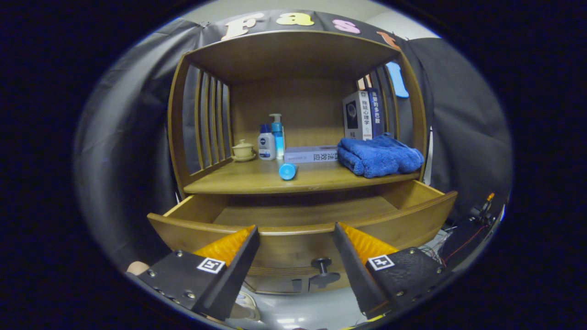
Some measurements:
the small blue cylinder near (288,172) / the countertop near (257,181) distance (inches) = 3
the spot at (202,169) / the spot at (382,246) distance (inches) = 17
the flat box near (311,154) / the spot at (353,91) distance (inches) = 16
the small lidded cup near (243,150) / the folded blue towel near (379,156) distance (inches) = 17
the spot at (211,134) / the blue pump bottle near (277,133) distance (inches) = 9
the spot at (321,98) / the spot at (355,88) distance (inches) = 7
